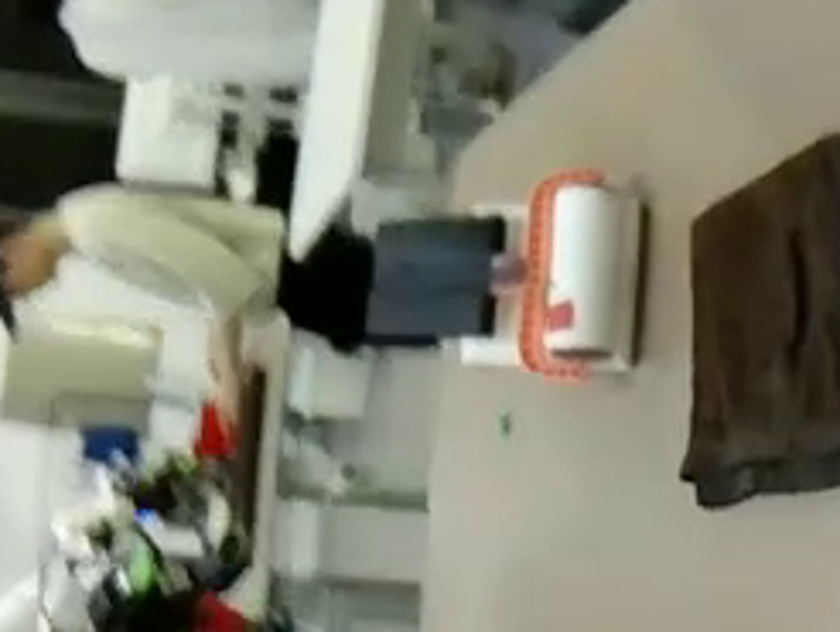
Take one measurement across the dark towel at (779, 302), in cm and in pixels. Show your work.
Physical span ~ 16.6 cm
Opposite edges: (771, 492), (785, 161)
Span in the image = sqrt((785 - 771)**2 + (492 - 161)**2) = 331 px
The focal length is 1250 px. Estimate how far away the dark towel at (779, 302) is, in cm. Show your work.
Distance from the camera = focal length * physical span / span in the image = 1250 * 16.6 / 331 = 62.7 cm
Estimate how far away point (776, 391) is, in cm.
59.8
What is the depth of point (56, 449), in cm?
519.2
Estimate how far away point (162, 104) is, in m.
4.478
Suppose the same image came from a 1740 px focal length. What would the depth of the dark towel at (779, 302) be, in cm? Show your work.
Distance from the camera = focal length * physical span / span in the image = 1740 * 16.6 / 331 = 87.3 cm
